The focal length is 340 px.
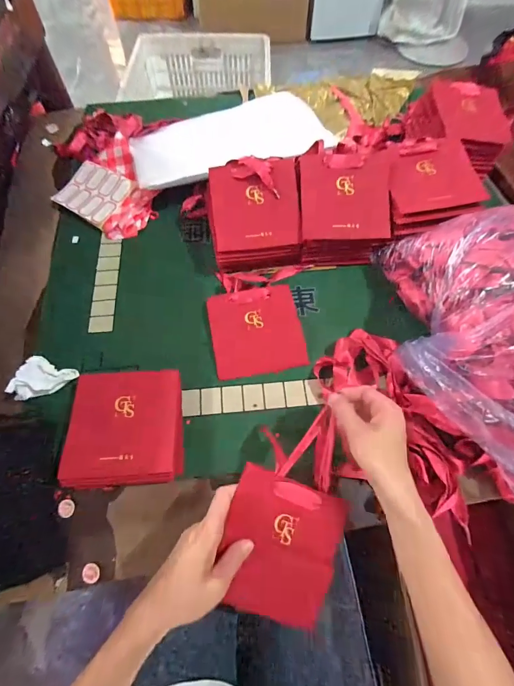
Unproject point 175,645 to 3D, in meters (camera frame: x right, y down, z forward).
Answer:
(-0.100, 0.369, 0.420)

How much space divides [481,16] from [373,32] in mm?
516

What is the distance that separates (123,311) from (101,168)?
1.040 feet

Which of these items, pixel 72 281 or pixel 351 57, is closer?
pixel 72 281

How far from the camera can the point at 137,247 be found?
61.5cm

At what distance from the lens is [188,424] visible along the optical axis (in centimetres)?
48.3

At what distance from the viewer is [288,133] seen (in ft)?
2.35

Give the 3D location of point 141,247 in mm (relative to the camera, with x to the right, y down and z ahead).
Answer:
(-208, -171, 616)

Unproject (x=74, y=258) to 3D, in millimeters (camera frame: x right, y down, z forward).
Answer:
(-324, -150, 609)

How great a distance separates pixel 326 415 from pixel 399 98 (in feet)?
2.69

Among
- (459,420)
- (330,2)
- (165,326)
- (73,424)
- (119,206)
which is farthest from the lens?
(330,2)

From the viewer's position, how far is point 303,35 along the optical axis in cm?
187.6

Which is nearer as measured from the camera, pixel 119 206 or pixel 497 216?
pixel 497 216

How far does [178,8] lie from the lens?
188.8 cm

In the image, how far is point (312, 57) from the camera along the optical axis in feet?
6.40

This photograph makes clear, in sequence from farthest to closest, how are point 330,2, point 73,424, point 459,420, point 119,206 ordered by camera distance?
point 330,2, point 119,206, point 73,424, point 459,420

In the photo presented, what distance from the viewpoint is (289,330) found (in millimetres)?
539

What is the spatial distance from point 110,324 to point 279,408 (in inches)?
11.97

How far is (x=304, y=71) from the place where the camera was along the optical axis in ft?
6.62

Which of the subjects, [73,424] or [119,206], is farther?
[119,206]

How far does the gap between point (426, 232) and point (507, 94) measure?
61.6 centimetres

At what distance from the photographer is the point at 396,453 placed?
14.28 inches

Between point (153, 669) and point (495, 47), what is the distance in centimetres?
173.4
